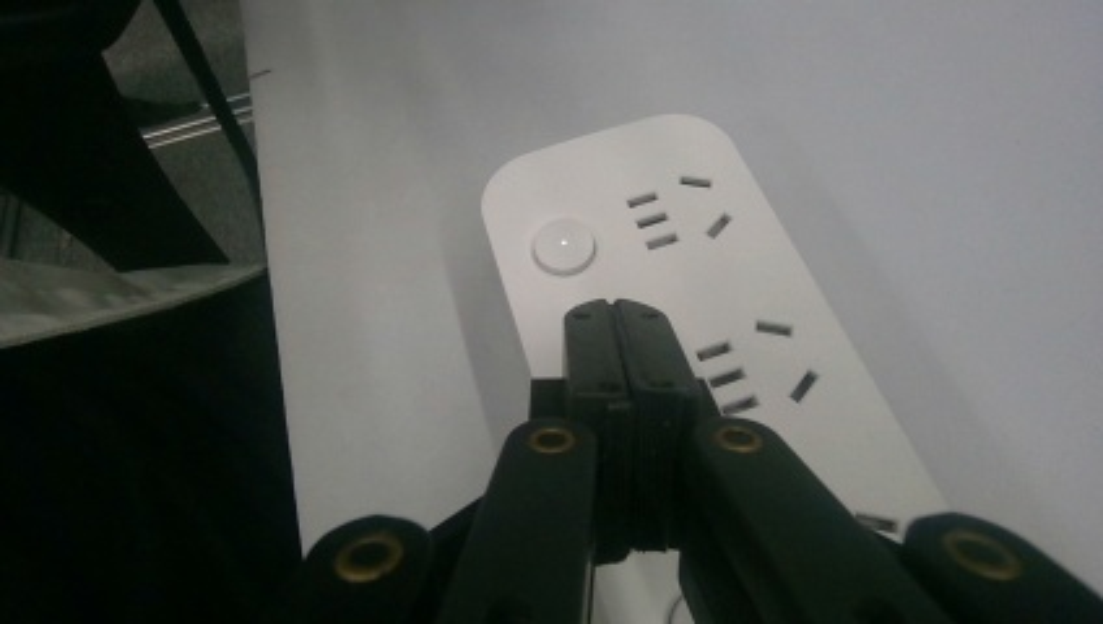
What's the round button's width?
Best guess: 0.6 inches.
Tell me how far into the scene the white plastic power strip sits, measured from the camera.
Close to 5.5 inches.
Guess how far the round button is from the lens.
Looks like 5.3 inches.
